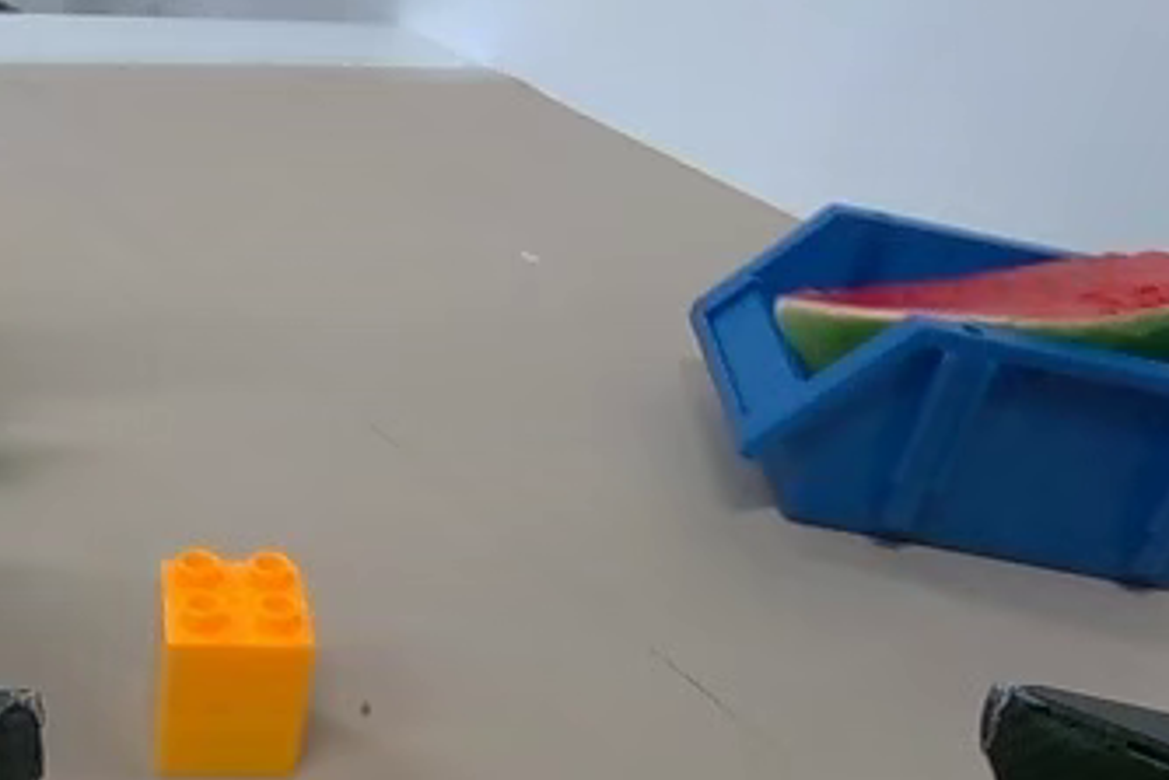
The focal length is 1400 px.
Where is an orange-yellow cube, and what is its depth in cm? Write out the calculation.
Position in the image: (236, 659)
Edge pixels: (234, 557), (234, 778)
Apparent size = 778 - 557 = 221 px
True size ~ 4.7 cm
Distance = focal length * true size / apparent size = 1400 * 4.7 / 221 = 29.8 cm
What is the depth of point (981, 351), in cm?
41.9
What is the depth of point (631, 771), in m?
0.330
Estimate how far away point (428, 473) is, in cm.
43.5
